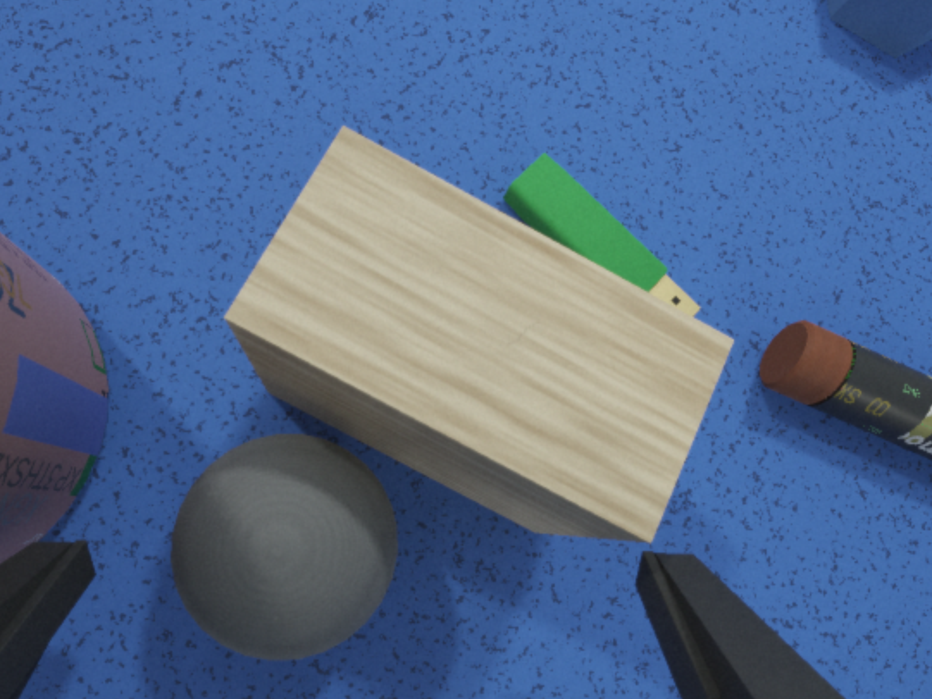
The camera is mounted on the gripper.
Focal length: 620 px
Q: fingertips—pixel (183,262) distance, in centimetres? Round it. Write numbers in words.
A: Eight centimetres
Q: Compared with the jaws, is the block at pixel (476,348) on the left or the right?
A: Right
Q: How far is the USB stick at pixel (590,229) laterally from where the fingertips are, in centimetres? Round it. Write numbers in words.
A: Five centimetres to the right
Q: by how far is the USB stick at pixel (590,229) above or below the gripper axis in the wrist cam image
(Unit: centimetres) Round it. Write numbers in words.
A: Four centimetres up
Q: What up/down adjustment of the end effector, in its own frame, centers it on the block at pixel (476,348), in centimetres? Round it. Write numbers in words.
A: Four centimetres up
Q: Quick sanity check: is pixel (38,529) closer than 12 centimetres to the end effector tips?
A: Yes
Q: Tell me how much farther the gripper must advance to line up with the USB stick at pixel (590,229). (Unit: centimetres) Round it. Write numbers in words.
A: Seven centimetres
